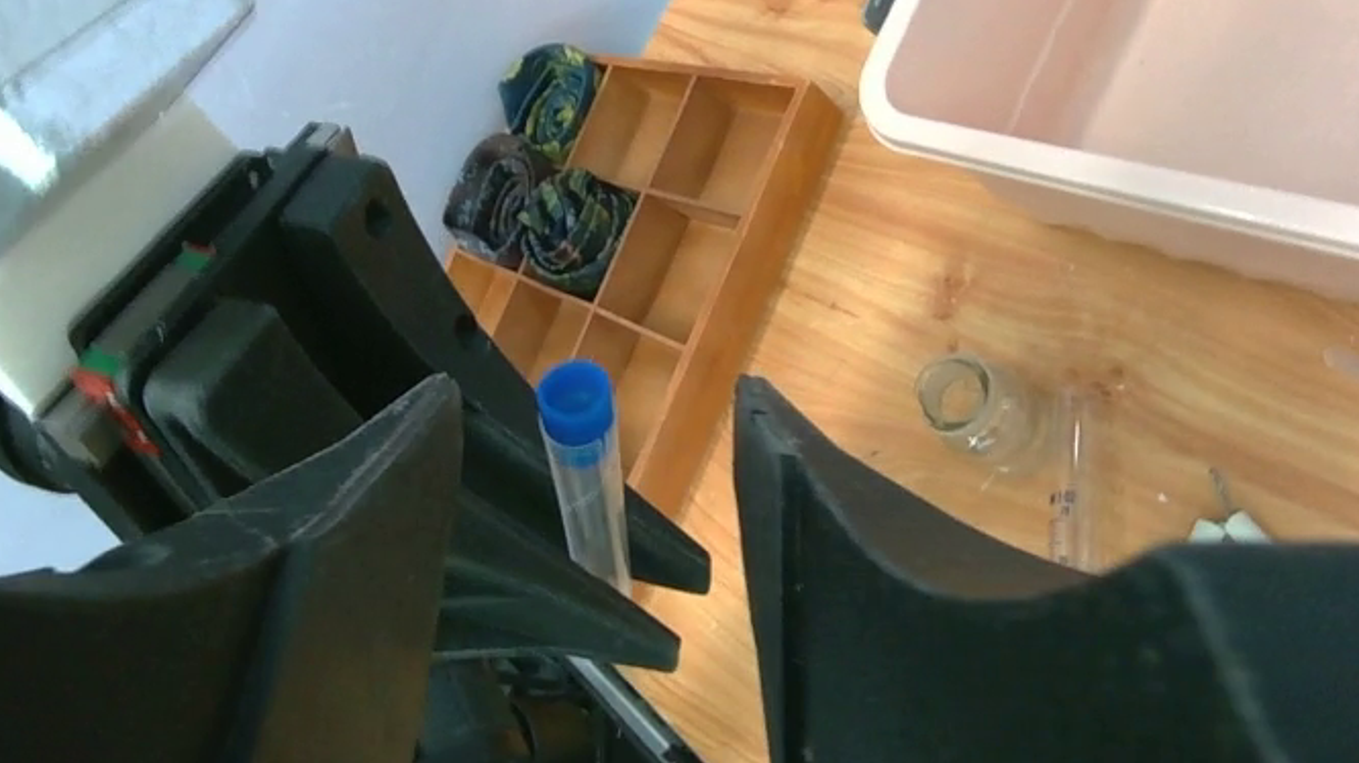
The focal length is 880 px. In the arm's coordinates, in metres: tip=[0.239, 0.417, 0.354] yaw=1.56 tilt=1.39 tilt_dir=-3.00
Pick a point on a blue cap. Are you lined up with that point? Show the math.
Blue cap: pixel (578, 407)
Where the gripper would land if lowered vertically: (597, 399)
Offset right in the picture ≈ 0.000 m
Offset up in the picture ≈ -0.003 m
Picture right, in the arm's axes = (cos(yaw), sin(yaw)) = (cos(1.56), sin(1.56)) = (0.011, 1.000)
Picture up, in the arm's axes = (-sin(yaw), cos(yaw)) = (-1.000, 0.011)
Move = offset right × picture right + offset up × picture up = 0.000 × (0.011, 1.000) + (-0.003) × (-1.000, 0.011) = (0.003, 0.000) m
Goal = tip + move = (0.239, 0.417) + (0.003, 0.000) = (0.242, 0.417) m
Distance to move = √(0.003² + 0.000²) = 0.003 m
Lined up (within 0.02 m)? 0.003 < 0.02, so yes
